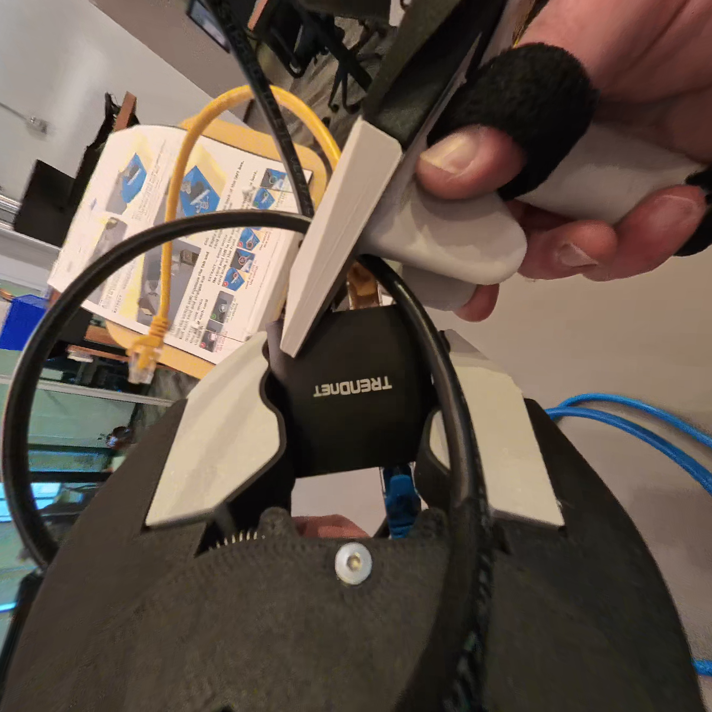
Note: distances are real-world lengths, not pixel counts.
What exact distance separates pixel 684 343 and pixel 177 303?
20.72 inches

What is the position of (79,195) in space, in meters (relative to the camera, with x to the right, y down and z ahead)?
(-1.145, -0.662, 1.236)

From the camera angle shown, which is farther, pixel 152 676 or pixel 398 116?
pixel 398 116

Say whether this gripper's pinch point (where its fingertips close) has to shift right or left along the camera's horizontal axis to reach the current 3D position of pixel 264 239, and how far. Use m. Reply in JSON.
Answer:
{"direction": "left", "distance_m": 0.122}

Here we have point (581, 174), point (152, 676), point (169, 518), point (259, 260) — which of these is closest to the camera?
point (152, 676)

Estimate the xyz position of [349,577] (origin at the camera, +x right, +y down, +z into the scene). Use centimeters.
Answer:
(-0.1, 3.8, 5.2)

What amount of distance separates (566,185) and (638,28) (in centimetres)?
3.8

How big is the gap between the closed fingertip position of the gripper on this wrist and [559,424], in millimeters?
228

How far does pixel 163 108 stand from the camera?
3.513 m

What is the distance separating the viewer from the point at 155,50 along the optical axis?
3640 millimetres

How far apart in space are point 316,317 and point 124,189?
1.742 ft

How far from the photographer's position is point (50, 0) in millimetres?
2876

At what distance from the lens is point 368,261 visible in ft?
0.320

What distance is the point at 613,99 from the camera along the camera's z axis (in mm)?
91

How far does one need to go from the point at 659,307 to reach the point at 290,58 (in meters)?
3.055

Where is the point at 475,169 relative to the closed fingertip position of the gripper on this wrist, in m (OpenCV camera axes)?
(0.030, -0.037, -0.067)

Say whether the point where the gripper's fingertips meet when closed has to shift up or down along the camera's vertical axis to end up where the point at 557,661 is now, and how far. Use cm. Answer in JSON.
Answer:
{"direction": "down", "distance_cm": 5.1}

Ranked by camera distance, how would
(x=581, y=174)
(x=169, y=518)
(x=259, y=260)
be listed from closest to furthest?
1. (x=169, y=518)
2. (x=581, y=174)
3. (x=259, y=260)

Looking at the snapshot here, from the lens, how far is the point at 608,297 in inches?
10.31

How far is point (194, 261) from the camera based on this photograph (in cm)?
40.8

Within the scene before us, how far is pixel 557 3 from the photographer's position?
69 mm

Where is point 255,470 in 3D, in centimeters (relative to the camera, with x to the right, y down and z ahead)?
(-2.3, 2.6, 6.8)

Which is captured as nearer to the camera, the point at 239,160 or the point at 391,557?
the point at 391,557

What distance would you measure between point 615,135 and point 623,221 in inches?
1.08

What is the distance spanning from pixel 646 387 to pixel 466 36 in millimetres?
270

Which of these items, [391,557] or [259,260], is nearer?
[391,557]

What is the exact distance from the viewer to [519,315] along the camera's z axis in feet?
1.034
